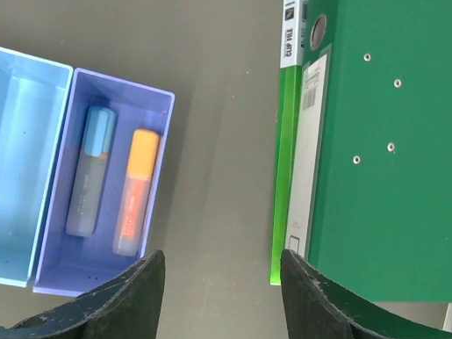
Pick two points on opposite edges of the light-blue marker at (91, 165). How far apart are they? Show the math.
Real span ~ 12.0 cm
Edge pixels: (78, 235), (103, 108)
Span in pixels = sqrt((103 - 78)**2 + (235 - 108)**2) = 129 px
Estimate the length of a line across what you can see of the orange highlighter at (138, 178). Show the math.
Real span ~ 11.8 cm
Edge pixels: (125, 254), (147, 130)
Span in pixels = sqrt((147 - 125)**2 + (254 - 130)**2) = 126 px
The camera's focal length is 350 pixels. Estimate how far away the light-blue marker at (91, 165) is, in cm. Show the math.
Distance = focal length * real span / span in pixels = 350 * 12.0 / 129 = 32.6 cm
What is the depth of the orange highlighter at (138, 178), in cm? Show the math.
Distance = focal length * real span / span in pixels = 350 * 11.8 / 126 = 32.8 cm
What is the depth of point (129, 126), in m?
0.328
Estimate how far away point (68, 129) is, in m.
0.259
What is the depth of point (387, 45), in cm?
27.9
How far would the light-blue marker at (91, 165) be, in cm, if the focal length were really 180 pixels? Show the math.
Distance = focal length * real span / span in pixels = 180 * 12.0 / 129 = 16.7 cm
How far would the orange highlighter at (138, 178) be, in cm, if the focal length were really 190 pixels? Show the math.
Distance = focal length * real span / span in pixels = 190 * 11.8 / 126 = 17.8 cm
